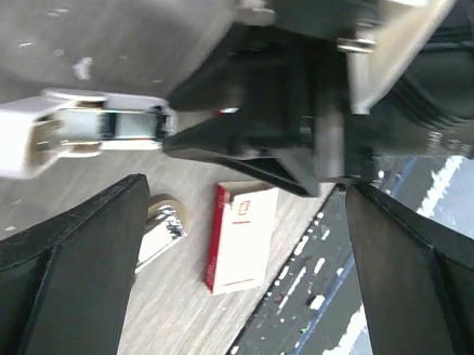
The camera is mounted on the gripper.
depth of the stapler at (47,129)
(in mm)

153 mm

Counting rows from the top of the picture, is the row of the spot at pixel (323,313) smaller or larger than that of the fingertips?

larger

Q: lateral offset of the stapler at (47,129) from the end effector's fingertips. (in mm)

72 mm to the left

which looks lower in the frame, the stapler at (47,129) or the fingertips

the fingertips

